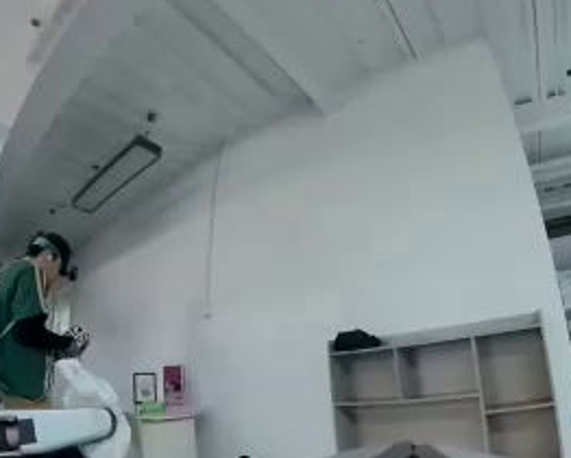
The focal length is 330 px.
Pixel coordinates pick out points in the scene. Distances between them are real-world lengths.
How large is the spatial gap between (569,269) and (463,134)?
114.49 inches

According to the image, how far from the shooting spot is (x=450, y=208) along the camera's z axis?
4.312 ft

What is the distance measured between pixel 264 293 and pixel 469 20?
191.7 cm

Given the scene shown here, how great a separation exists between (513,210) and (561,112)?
4.433 feet

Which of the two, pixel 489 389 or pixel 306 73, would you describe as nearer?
pixel 489 389

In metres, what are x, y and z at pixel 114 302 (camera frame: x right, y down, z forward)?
(-1.688, 0.647, 3.226)

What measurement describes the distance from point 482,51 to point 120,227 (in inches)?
141.60

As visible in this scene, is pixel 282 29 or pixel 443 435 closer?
pixel 443 435

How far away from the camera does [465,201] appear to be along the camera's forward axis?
1277 millimetres

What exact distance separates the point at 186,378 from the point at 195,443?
54.7 centimetres

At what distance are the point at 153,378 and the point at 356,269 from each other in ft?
5.53

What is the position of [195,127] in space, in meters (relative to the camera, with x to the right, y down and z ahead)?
(-0.699, -0.756, 2.593)

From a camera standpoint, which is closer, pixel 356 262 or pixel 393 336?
pixel 393 336

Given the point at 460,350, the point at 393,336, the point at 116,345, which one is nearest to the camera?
the point at 460,350

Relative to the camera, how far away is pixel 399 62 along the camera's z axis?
1.84 meters

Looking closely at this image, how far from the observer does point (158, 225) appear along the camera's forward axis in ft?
9.85

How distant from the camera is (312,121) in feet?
6.94

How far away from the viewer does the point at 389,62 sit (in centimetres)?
187.9

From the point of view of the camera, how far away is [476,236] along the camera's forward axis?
47.08 inches

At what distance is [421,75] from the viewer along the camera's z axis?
66.64 inches

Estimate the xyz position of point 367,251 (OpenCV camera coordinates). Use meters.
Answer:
(0.379, 0.105, 1.525)

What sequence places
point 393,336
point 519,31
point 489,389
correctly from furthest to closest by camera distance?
1. point 519,31
2. point 393,336
3. point 489,389

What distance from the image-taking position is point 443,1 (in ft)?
4.72
